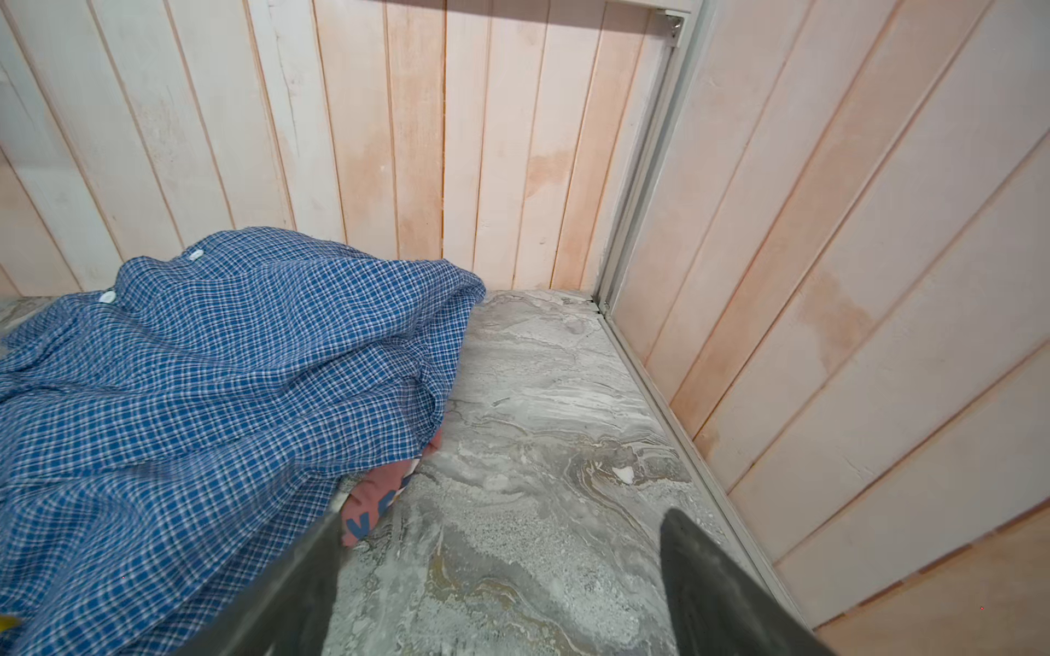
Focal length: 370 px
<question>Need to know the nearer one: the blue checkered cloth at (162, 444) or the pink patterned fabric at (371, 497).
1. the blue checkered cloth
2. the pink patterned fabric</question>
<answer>1</answer>
